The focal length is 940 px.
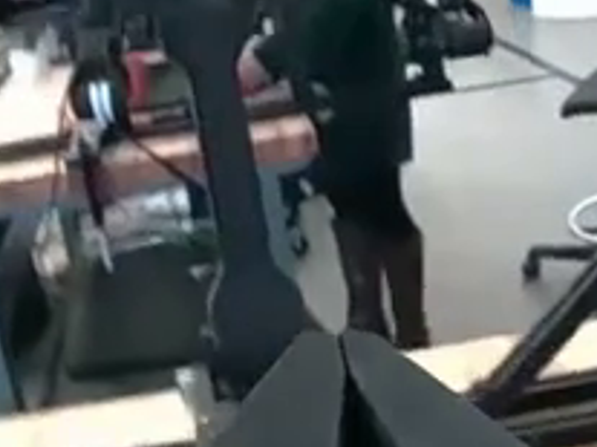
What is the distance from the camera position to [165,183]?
165.4 cm

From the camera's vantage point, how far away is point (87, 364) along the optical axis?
222.4 centimetres

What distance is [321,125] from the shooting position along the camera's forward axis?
68.98 inches

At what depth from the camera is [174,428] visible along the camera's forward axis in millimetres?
804

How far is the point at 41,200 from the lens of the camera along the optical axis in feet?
5.368

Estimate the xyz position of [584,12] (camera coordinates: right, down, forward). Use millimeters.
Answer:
(1579, -1170, 5242)

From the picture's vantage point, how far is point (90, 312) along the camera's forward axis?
2.462m

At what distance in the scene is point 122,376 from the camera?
216.6cm

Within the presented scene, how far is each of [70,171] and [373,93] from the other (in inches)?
22.18

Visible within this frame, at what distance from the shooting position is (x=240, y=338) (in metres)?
0.680

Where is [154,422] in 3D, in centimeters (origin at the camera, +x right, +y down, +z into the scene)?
(-12.8, 17.5, 81.8)

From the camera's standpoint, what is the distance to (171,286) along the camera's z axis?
2529mm

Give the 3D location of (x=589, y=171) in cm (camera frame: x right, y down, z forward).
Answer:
(106.9, -19.2, 348.9)

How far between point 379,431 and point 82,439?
76.9cm

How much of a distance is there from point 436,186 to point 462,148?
453mm
